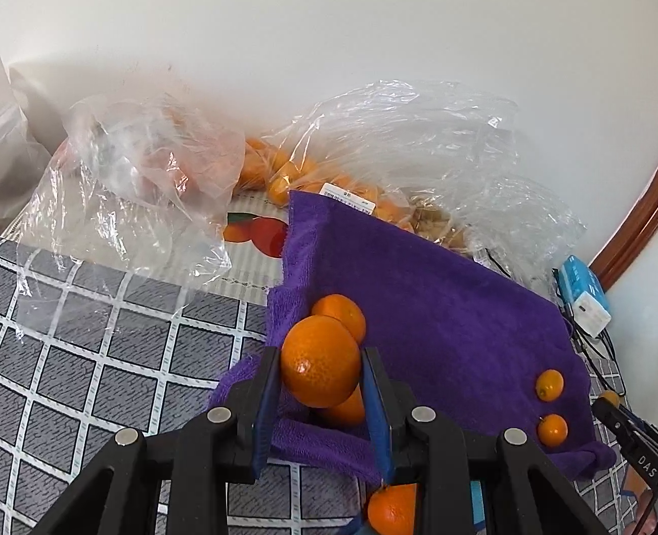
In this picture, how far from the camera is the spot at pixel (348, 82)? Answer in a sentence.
From where the picture was taken, the spot at pixel (348, 82) is about 32.0 cm away.
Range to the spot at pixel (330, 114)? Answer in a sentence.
From the viewpoint of this photo, the spot at pixel (330, 114) is 30.2 cm away.
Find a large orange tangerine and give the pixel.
(319, 360)
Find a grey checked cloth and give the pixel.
(71, 355)
